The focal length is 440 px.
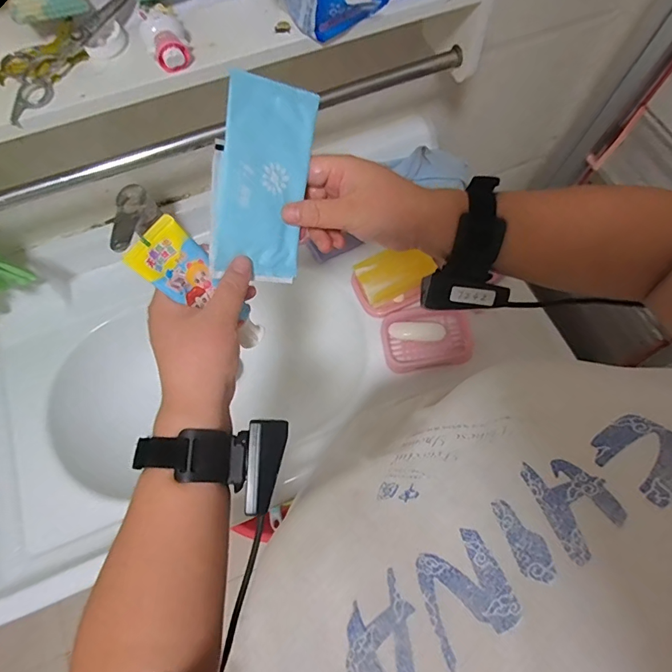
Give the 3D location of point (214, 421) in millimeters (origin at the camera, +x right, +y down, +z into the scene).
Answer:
(-86, 60, 309)

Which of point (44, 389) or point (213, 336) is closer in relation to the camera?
point (213, 336)

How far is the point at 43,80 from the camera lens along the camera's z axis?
40.3 centimetres

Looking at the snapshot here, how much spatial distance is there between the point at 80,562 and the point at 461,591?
57.9cm

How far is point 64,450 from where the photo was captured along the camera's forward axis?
1.974 ft

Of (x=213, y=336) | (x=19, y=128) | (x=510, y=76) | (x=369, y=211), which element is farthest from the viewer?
(x=510, y=76)

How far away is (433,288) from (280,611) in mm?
257

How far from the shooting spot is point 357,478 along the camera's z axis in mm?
249

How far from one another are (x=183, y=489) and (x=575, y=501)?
0.762ft

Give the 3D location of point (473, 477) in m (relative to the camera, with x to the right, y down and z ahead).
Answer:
(0.068, 0.070, 0.214)

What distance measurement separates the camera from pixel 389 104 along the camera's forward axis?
69.8 centimetres

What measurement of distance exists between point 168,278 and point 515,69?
30.64 inches

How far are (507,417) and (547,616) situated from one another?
0.330ft

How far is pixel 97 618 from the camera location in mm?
248

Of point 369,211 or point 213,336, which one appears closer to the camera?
point 213,336

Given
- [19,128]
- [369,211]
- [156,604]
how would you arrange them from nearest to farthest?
1. [156,604]
2. [369,211]
3. [19,128]

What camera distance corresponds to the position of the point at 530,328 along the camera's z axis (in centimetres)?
61.4

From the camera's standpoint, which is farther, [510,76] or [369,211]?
[510,76]

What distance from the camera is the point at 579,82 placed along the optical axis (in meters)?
0.809

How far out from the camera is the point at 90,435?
2.025 feet

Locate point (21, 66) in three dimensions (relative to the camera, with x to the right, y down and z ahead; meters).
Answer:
(-0.284, -0.243, 0.407)

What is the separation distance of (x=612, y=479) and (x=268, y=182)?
286mm

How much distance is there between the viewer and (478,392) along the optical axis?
10.25 inches
